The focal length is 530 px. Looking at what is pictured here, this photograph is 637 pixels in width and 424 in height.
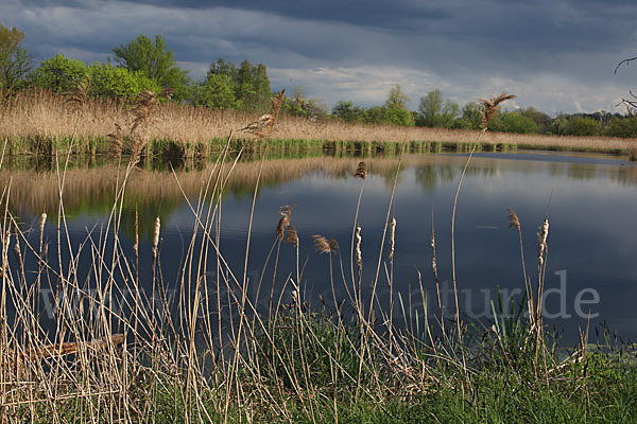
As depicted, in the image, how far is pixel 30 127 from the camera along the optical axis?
32.0ft

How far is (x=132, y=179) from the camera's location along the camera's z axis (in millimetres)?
8203

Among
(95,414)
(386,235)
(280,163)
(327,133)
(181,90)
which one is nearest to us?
(95,414)

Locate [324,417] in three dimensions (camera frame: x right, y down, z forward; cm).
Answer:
(2, 65, 168)

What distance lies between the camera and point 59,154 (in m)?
10.6

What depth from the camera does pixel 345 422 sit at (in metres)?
1.62

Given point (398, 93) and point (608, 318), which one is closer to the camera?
point (608, 318)

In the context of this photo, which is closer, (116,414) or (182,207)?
(116,414)

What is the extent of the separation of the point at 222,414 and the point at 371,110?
42.5 metres

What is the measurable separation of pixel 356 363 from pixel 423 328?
0.75 metres

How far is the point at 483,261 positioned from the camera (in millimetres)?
4188

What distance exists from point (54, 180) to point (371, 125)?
53.5ft

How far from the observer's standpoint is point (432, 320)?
9.30 ft

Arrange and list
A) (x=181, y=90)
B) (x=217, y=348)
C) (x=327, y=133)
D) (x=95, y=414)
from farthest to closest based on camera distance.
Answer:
(x=181, y=90), (x=327, y=133), (x=217, y=348), (x=95, y=414)

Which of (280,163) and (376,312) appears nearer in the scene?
(376,312)

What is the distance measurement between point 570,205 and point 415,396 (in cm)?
632

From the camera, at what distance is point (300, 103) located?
42.6 meters

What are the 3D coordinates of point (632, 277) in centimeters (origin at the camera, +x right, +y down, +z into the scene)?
(230, 48, 391)

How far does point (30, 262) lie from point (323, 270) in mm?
1983

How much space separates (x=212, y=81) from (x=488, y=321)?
3958cm

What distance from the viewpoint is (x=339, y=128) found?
19688 mm

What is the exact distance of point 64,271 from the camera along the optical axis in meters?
3.14

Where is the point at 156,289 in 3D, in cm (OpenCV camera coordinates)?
(-93, 45, 308)
